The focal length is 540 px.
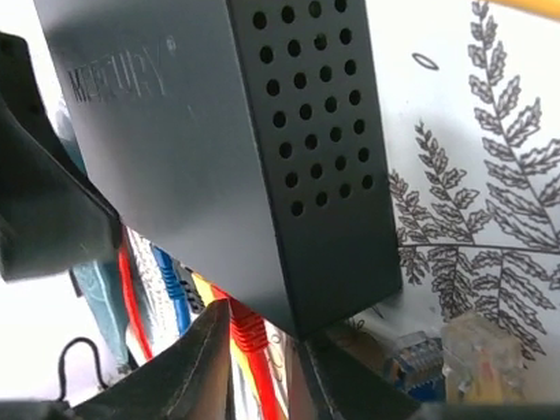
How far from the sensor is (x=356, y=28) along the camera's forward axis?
0.296 ft

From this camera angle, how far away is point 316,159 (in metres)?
0.091

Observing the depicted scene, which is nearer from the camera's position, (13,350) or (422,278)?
(422,278)

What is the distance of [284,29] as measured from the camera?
3.29 inches

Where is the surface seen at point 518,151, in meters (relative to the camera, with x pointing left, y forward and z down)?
(-0.032, 0.075, -0.008)

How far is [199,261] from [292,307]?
0.138 feet

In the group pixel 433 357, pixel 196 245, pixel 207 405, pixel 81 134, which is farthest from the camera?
pixel 81 134

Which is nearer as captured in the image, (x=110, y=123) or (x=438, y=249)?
(x=438, y=249)

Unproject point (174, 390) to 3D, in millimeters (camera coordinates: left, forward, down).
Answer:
(17, 82, 28)

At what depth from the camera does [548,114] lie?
0.069 meters

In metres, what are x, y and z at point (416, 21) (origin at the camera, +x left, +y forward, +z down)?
(-0.020, 0.083, -0.028)

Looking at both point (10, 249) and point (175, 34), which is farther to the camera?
point (10, 249)

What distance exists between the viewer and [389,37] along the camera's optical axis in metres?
0.089

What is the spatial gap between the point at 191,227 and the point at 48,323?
720 millimetres

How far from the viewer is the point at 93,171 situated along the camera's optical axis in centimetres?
20.2

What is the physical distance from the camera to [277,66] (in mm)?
84

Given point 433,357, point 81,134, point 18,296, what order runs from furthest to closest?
point 18,296 > point 81,134 > point 433,357

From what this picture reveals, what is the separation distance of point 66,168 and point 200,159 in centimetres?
8.4

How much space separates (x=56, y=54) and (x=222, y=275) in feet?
0.396

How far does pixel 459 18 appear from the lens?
76 millimetres

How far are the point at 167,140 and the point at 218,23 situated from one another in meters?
0.042

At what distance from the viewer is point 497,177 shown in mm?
79

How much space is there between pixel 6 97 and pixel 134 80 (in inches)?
3.87
